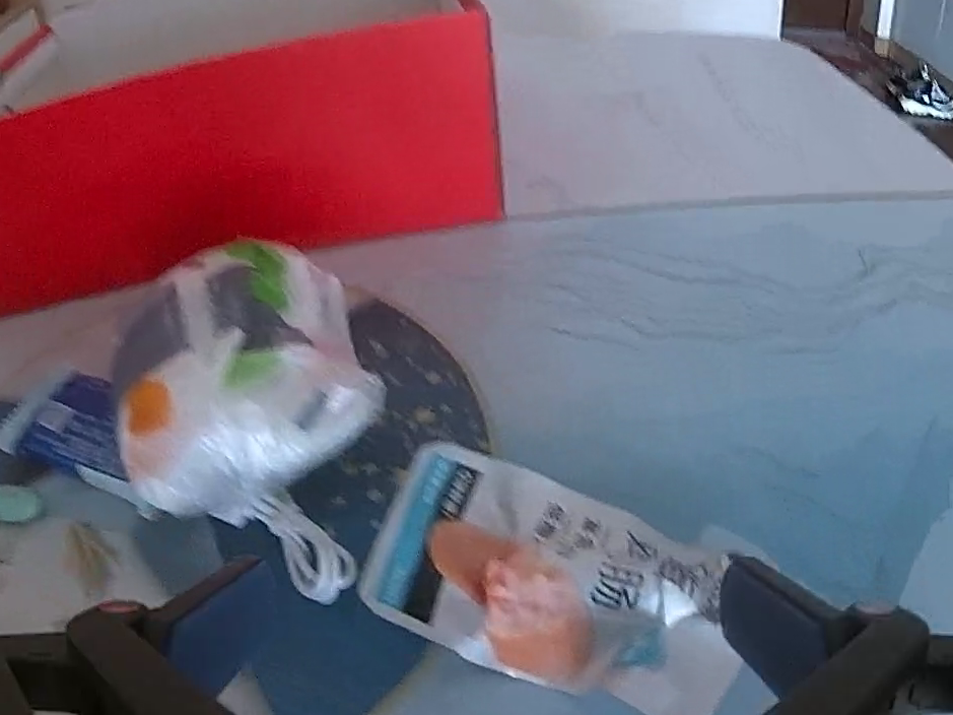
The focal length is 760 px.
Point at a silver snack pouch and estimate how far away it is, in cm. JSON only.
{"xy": [531, 577], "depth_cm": 19.9}
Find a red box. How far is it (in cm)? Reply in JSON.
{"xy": [305, 95], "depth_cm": 29.0}
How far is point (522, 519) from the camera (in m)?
0.222
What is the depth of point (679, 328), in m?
0.295
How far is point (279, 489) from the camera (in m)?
0.223
